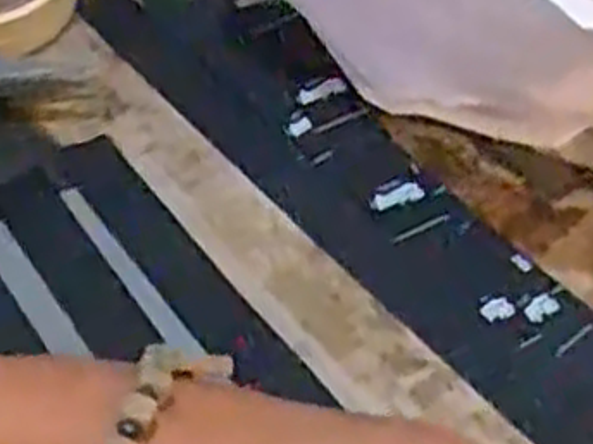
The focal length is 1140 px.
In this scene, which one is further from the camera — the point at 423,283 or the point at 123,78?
the point at 123,78

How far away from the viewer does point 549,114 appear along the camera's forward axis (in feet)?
1.589

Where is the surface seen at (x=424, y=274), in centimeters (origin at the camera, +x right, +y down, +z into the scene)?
(5.0, 2.1, 45.0)

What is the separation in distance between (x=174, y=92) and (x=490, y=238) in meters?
0.153

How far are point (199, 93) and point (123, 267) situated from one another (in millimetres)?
100

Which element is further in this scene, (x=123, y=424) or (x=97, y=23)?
(x=97, y=23)

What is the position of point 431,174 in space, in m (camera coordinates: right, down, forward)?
(0.055, -0.020, 0.472)

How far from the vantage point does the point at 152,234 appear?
45.1cm

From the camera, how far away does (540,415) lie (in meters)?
0.415

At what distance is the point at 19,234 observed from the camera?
447 mm

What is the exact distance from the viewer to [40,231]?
1.471 ft

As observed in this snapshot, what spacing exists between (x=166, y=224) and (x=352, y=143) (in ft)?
0.287

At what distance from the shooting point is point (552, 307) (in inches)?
17.26

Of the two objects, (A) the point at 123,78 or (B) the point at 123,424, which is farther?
(A) the point at 123,78

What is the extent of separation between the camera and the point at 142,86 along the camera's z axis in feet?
1.649

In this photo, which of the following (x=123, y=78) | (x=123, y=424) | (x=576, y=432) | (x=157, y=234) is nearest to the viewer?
(x=123, y=424)

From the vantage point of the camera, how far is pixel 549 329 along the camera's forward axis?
1.427ft

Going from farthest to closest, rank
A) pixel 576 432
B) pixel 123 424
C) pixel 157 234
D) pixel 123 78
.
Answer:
pixel 123 78 > pixel 157 234 > pixel 576 432 > pixel 123 424

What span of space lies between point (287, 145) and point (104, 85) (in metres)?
0.085

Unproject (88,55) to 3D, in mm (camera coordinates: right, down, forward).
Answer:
(-93, -74, 504)

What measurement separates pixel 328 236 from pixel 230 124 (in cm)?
6.9

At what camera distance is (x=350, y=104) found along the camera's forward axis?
1.615 ft

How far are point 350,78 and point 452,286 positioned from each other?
0.107 metres
